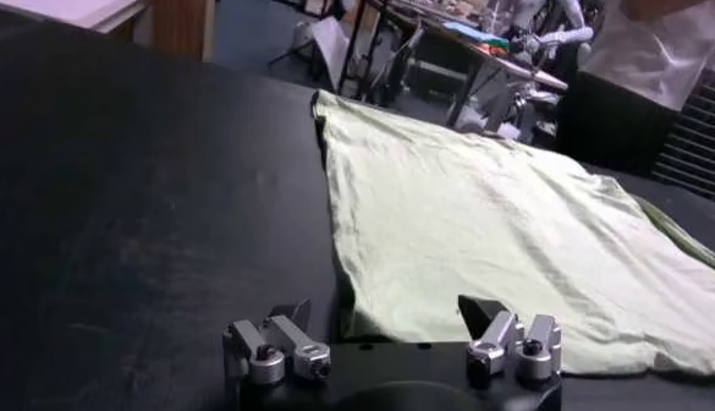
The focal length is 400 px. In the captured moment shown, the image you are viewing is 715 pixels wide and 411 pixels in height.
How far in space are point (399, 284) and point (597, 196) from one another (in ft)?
1.514

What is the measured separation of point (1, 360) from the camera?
0.611 ft

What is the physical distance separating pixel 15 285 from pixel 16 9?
1.600ft

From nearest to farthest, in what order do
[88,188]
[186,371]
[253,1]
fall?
[186,371]
[88,188]
[253,1]

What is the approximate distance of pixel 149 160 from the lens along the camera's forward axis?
1.139 feet

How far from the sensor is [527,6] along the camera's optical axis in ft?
8.310

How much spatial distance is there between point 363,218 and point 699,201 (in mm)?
825

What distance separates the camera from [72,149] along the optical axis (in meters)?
0.328

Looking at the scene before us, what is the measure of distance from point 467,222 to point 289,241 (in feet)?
0.662

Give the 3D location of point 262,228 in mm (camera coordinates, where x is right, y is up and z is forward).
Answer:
(-75, -18, 319)

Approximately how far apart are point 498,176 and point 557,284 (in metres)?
0.207

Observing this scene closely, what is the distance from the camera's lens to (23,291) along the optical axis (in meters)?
0.217

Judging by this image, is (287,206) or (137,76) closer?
(287,206)

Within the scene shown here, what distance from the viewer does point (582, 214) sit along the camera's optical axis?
53.5 cm

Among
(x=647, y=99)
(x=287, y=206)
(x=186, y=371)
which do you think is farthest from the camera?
(x=647, y=99)

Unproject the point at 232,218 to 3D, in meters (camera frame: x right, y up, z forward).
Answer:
(-0.097, -0.010, 0.318)

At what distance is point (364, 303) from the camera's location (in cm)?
27.0

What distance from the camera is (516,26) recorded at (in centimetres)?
260.2

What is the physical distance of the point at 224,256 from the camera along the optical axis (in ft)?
0.925

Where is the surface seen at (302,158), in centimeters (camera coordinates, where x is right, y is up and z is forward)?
(-5.8, 5.0, 43.2)

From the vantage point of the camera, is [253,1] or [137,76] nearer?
[137,76]

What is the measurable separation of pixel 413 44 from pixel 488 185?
6.001ft
